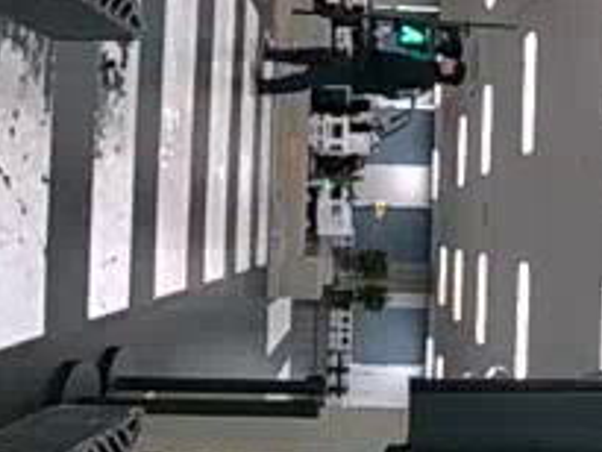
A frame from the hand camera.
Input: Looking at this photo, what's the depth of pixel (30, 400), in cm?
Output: It's about 210.1 cm away.
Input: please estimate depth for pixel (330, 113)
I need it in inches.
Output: Somewhere near 359.7 in.
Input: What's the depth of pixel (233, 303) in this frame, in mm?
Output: 4983 mm or so.
